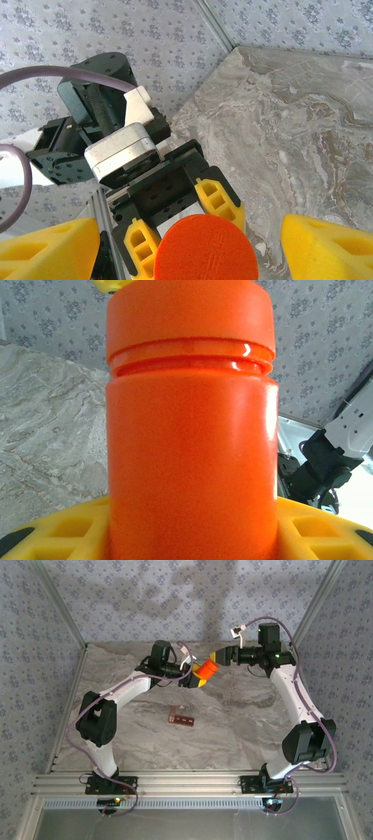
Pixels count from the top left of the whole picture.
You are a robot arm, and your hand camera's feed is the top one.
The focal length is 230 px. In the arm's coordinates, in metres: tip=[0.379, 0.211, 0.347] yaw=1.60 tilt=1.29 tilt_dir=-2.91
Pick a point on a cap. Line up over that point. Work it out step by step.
Cap: pixel (207, 248)
Spot straight below the gripper: (219, 244)
Gap right in the image ~ -0.005 m
Gap up in the image ~ -0.001 m
Image right, in the arm's axes = (cos(yaw), sin(yaw)) = (cos(1.60), sin(1.60)) = (-0.029, 1.000)
Image up, in the arm's axes = (-sin(yaw), cos(yaw)) = (-1.000, -0.029)
Move = gap right * image right + gap up * image up = -0.005 * (-0.029, 1.000) + (-0.001) * (-1.000, -0.029) = (0.001, -0.005) m
Goal = tip + move = (0.379, 0.211) + (0.001, -0.005) = (0.380, 0.206) m
Distance to move = sqrt(0.001**2 + (-0.005)**2) = 0.005 m
Lined up before moving (within 0.02 m)? 0.005 < 0.02, so yes
